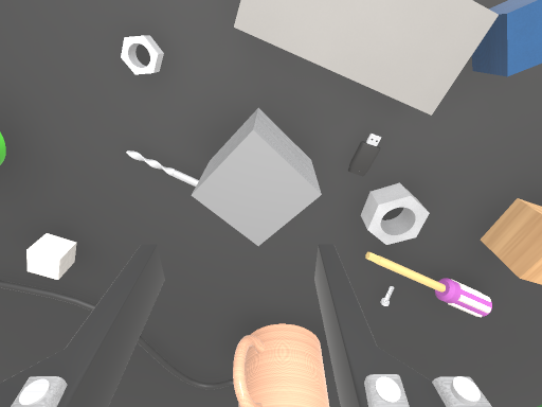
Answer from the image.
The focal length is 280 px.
If I'm looking through this camera, how far away is the nut at (x=132, y=56)?
=> approximately 0.166 m
If I'm looking through this camera, how far away is the plug at (x=364, y=155)?
=> approximately 0.194 m
I want the one farther from the camera, the cube at (x=511, y=39) or the screwdriver at (x=443, y=288).
=> the screwdriver
